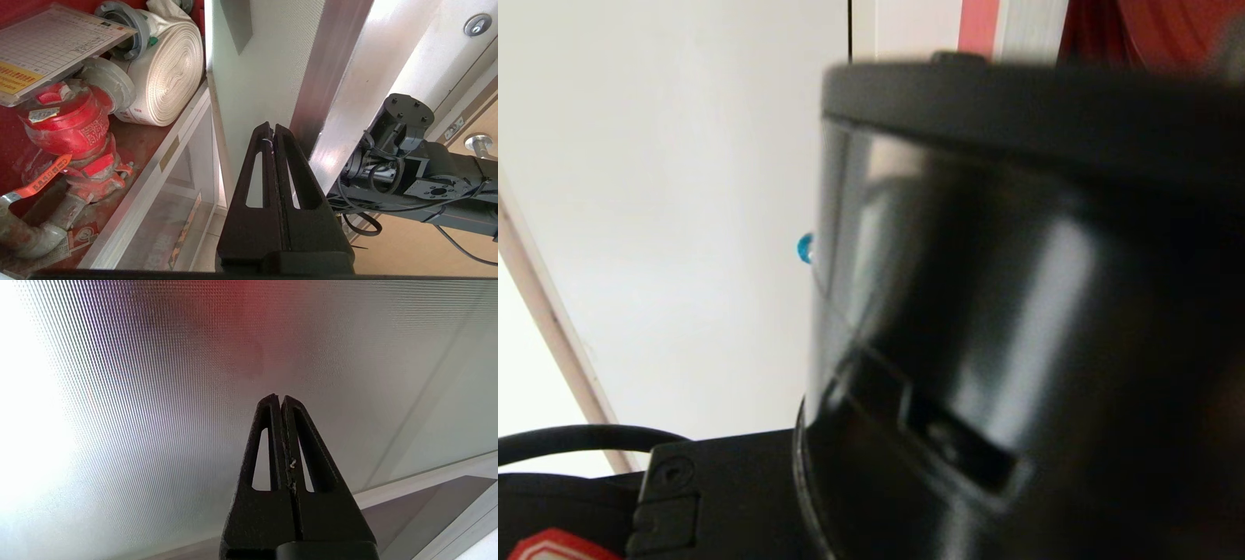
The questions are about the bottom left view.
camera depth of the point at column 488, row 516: 491 millimeters
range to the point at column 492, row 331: 268 millimeters
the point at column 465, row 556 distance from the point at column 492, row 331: 486 millimeters
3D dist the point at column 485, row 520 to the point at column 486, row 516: 8 millimeters
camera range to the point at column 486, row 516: 493 millimeters
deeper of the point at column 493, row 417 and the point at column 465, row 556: The point at column 465, row 556
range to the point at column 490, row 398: 330 millimeters
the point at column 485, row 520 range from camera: 496 millimeters
